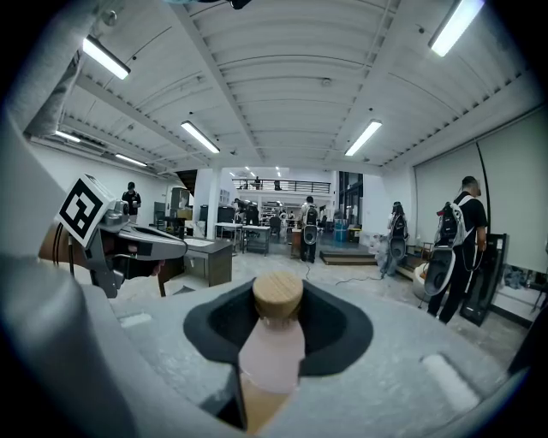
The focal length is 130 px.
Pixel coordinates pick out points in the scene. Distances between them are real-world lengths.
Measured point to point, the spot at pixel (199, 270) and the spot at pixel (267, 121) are 2.9 m apart.
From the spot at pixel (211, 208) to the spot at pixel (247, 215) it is 1.3 m.
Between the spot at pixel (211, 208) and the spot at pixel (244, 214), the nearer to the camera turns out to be the spot at pixel (211, 208).
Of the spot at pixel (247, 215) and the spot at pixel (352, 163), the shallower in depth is the spot at pixel (352, 163).
